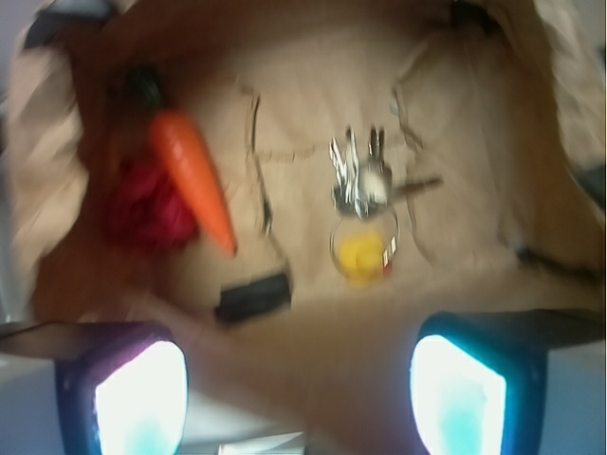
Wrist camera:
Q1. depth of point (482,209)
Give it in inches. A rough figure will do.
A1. Maybe 8in.

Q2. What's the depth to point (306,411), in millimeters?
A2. Its depth is about 216mm.

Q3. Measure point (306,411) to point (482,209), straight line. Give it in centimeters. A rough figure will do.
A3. approx 18cm

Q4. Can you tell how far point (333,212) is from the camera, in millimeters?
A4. Looks like 211mm.

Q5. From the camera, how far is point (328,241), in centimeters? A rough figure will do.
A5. Around 21cm.

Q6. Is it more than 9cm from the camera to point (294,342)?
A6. Yep

